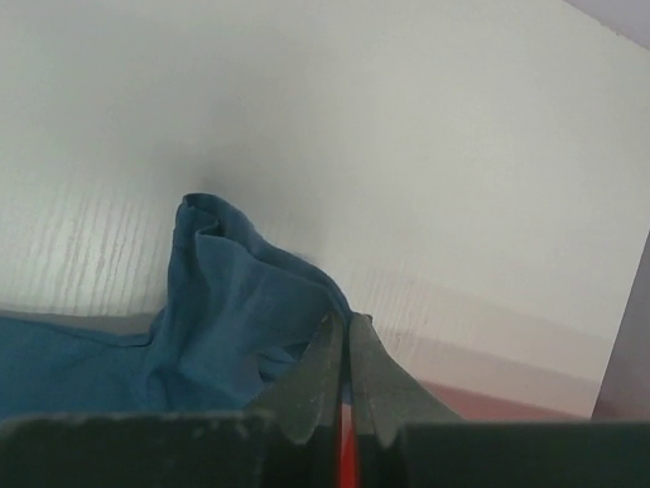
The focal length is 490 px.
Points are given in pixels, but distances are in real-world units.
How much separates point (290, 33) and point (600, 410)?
0.414m

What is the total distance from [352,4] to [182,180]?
0.142 m

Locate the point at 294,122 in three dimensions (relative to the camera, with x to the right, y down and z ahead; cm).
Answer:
(-1.7, -7.0, 28.9)

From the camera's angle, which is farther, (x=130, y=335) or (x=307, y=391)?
(x=130, y=335)

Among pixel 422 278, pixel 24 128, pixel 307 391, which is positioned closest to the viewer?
pixel 307 391

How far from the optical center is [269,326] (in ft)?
0.620

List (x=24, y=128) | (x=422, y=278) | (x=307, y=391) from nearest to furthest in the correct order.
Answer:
(x=307, y=391) < (x=24, y=128) < (x=422, y=278)

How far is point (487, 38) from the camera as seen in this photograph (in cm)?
32.1

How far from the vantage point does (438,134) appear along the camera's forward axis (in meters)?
0.318

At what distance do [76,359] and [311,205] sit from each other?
154mm

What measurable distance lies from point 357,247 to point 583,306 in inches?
7.82

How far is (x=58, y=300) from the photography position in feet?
0.854

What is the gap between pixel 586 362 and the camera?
0.381 meters

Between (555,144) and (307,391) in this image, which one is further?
(555,144)

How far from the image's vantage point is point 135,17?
25.7cm

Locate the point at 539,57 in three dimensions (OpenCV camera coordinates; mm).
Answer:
(148, -128, 335)

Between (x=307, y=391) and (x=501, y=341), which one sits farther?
(x=501, y=341)

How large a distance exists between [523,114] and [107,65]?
0.259 meters

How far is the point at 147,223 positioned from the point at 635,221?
14.22 inches

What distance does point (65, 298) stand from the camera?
26.1 cm

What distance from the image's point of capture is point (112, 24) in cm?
25.4

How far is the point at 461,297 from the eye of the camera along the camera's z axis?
33.8 cm

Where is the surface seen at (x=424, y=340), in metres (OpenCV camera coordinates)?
(0.069, 0.066, 0.333)
